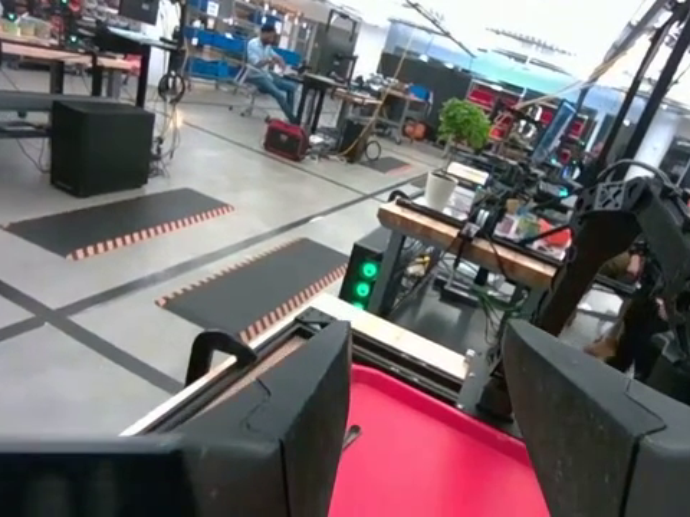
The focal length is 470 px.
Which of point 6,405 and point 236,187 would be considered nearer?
point 6,405

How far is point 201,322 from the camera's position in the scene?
2326mm

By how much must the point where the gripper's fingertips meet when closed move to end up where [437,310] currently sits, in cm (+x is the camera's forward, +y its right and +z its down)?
(274.9, 55.9, 30.7)

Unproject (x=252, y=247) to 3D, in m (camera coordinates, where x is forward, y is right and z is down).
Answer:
(3.243, -0.620, -0.072)

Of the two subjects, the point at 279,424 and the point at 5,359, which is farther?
the point at 5,359

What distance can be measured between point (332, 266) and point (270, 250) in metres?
0.437

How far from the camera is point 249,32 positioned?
5663mm

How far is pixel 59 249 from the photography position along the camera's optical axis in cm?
261.0

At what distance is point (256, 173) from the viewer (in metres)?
4.878

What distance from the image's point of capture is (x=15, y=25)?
9.492 feet

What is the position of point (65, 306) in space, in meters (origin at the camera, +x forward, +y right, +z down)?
(2.190, -1.238, 0.216)

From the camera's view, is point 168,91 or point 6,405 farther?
point 168,91

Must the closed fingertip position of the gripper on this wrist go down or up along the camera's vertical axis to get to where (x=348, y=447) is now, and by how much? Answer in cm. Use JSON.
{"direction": "down", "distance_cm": 23.7}

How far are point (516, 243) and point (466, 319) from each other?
1123 mm

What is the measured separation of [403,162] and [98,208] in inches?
157.05

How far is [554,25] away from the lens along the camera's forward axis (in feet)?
16.164

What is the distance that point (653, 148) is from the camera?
4714 millimetres

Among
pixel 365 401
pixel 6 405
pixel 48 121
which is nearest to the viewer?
pixel 365 401

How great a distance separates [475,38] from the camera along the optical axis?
5.367 metres

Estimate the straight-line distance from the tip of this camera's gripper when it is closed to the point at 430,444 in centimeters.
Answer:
62.8

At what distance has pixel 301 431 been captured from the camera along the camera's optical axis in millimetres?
65

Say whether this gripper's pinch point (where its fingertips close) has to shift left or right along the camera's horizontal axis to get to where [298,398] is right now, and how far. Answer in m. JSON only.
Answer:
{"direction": "left", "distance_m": 0.028}

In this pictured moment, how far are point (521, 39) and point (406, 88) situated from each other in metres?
1.439

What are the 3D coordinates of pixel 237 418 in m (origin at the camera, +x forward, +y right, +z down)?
(0.063, -0.014, 0.021)

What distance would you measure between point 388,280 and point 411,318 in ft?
2.026

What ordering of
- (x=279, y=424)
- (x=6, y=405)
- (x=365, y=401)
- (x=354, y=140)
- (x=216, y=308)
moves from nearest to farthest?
(x=279, y=424)
(x=365, y=401)
(x=6, y=405)
(x=216, y=308)
(x=354, y=140)

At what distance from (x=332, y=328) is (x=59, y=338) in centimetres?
222.4
